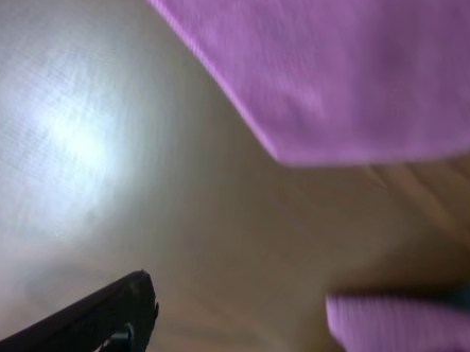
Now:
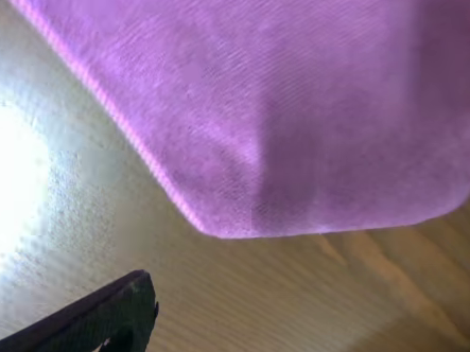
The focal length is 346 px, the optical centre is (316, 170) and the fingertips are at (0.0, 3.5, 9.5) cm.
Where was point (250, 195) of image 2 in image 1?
[312, 134]
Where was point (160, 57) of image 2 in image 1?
[245, 31]
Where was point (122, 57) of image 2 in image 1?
[219, 33]
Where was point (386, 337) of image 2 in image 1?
[417, 249]
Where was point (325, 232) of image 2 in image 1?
[370, 163]
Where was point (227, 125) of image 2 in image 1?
[293, 81]
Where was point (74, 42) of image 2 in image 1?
[186, 25]
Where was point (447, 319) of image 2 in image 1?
out of view
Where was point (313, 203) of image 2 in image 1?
[360, 139]
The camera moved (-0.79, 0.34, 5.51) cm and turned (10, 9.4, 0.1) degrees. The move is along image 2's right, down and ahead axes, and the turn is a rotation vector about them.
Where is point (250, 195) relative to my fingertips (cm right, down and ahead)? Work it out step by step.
In image 1: (312, 134)
Lens distortion: small
With the camera's turn undone = (312, 134) rotated by (-10, -9.4, -0.1) degrees = (255, 195)
Disparity in x = 255 - 250 = 5 px, too small to triangulate
Depth ≈ 18.0 cm
Right of the camera = (x - centre x) × depth / focal length = (250 - 316) × 18.0 / 346 = -3.4 cm
Down from the camera = (y - centre y) × depth / focal length = (195 - 170) × 18.0 / 346 = 1.3 cm
From the fingertips = (right, down, depth) - fingertips = (-3.4, 1.3, 18.0) - (0.0, 3.5, 9.5) = (-3.4, -2.2, 8.5) cm
Between the fingers? no
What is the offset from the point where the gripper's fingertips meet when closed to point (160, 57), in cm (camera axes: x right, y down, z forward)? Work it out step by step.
In image 1: (245, 31)
Lens distortion: small
With the camera's turn undone = (245, 31) rotated by (-10, -9.4, -0.1) degrees = (189, 93)
Disparity in y = 93 - 57 = 36 px
Pixels from centre = 93 - 170 = -77 px
Depth = (focal length × move down - pixels from centre × move ahead) / disparity = (346 × 0.34 - (-77) × 5.51) / 36 = (117.64 - (-424.27)) / 36 = 541.91 / 36 = 15.1 cm
Right of the camera = (x - centre x) × depth / focal length = (160 - 316) × 15.1 / 346 = -6.8 cm
Down from the camera = (y - centre y) × depth / focal length = (57 - 170) × 15.1 / 346 = -4.9 cm
From the fingertips = (right, down, depth) - fingertips = (-6.8, -4.9, 15.1) - (0.0, 3.5, 9.5) = (-6.8, -8.4, 5.6) cm
Between the fingers? no
